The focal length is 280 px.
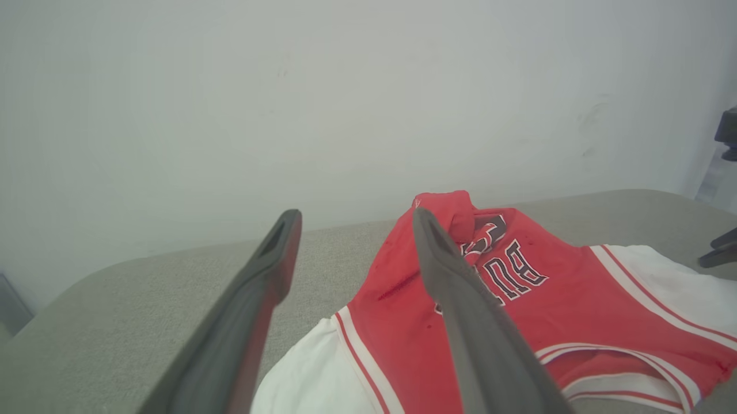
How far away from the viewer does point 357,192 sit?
2.168 feet

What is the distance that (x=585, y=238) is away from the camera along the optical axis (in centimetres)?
38.7

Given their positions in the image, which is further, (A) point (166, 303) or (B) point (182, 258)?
(B) point (182, 258)

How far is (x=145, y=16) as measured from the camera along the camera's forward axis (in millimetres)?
463

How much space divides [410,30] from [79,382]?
0.68 m

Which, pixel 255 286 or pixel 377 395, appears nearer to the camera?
pixel 255 286

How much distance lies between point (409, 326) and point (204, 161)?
524 millimetres

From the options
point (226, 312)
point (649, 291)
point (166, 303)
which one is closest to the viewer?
point (226, 312)

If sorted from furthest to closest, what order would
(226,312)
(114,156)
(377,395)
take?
(114,156) > (377,395) > (226,312)

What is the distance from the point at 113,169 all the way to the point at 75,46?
22.6 cm

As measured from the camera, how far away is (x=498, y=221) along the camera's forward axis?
0.38m

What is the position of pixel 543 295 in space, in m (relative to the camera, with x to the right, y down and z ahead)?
(0.182, 0.101, 0.289)

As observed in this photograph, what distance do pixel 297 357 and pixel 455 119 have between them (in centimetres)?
56.5

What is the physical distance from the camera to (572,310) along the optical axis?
0.27 metres

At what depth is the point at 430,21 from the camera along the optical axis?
0.55 metres

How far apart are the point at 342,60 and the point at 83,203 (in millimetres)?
613

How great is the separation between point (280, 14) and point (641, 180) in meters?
1.08

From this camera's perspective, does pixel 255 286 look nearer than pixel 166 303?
Yes

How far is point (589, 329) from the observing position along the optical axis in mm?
243

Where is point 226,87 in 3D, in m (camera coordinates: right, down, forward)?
(-0.267, -0.212, 0.528)

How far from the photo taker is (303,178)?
62.5cm

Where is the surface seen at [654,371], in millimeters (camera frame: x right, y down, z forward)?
(231, 140, 210)

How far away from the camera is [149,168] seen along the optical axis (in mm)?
561
